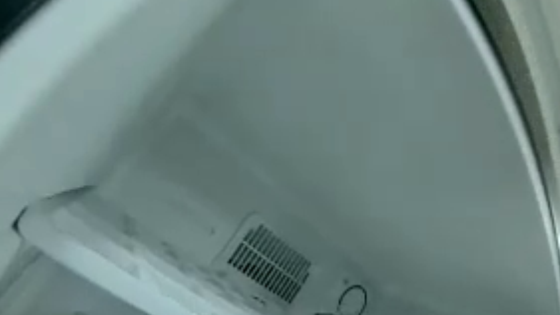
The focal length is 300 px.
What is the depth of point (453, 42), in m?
0.08
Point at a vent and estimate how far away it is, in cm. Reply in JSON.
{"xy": [264, 258], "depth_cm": 28.2}
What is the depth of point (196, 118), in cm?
24.9
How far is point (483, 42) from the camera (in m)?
0.08
